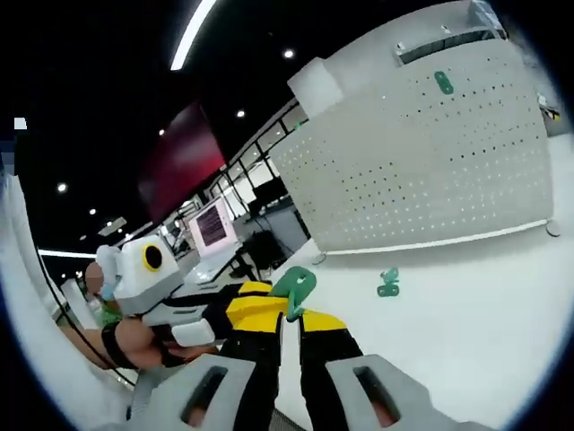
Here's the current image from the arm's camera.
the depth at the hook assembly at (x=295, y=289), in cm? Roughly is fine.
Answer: 12 centimetres or so.
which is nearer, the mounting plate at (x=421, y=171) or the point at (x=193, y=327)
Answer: That's the point at (x=193, y=327).
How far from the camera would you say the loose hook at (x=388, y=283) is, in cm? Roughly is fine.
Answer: The loose hook at (x=388, y=283) sits about 32 centimetres away.
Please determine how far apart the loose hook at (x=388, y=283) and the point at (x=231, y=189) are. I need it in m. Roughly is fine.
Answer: My estimate is 6.17 metres.
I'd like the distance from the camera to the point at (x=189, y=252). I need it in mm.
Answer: About 3707 millimetres.
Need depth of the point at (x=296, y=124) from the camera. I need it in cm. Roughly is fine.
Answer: 363 centimetres.
